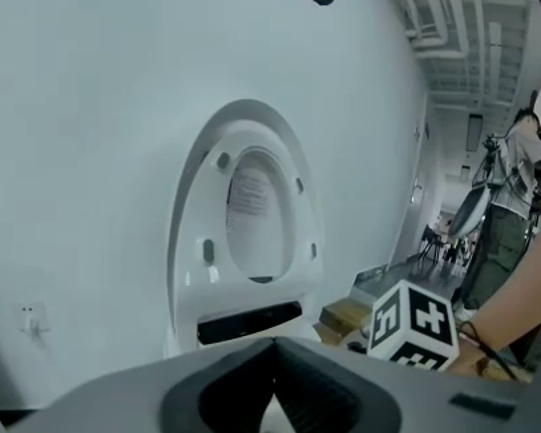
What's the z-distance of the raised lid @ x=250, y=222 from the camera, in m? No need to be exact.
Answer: 0.51 meters or so.
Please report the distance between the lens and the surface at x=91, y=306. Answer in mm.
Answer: Estimated at 362 millimeters.
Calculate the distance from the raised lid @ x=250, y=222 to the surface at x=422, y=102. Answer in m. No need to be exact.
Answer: Around 2.48 meters.
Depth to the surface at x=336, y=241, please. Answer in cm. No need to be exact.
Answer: Approximately 107 centimeters.
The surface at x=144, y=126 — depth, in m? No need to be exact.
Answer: It's roughly 0.39 meters from the lens.
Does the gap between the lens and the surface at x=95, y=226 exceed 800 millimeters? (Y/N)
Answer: N
